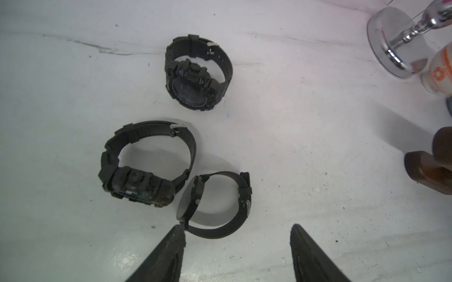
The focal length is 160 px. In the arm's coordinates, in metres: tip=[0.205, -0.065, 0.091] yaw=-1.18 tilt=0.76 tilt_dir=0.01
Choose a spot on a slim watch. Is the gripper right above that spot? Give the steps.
Slim watch: at (215, 202)
Spot straight below the gripper: (209, 209)
Gap right in the picture ≈ 0.007 m
Gap up in the picture ≈ 0.006 m
Picture right, in the arm's axes = (cos(yaw), sin(yaw)) = (cos(-1.18), sin(-1.18)) = (0.381, -0.925)
Picture up, in the arm's axes = (-sin(yaw), cos(yaw)) = (0.925, 0.381)
Move = gap right * picture right + gap up * picture up = 0.007 * (0.381, -0.925) + 0.006 * (0.925, 0.381) = (0.008, -0.004) m
Target = tip + move = (0.205, -0.065) + (0.008, -0.004) = (0.213, -0.069) m
Length of the move = sqrt(0.008^2 + (-0.004)^2) = 0.009 m
Lined up (within 0.02 m)? 0.009 < 0.02, so yes
